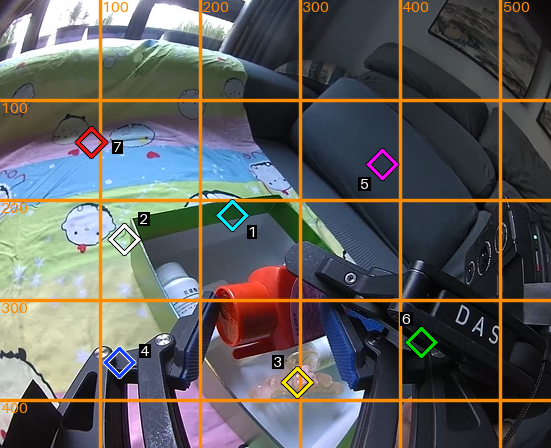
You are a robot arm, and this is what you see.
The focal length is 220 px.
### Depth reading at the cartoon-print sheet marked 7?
30.4 centimeters

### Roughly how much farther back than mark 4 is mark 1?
21.3 centimeters

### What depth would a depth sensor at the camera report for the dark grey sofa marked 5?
59.3 centimeters

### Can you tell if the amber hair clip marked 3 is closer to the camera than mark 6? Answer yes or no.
no

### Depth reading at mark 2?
22.3 centimeters

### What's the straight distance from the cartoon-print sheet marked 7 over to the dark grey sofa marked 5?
72.6 centimeters

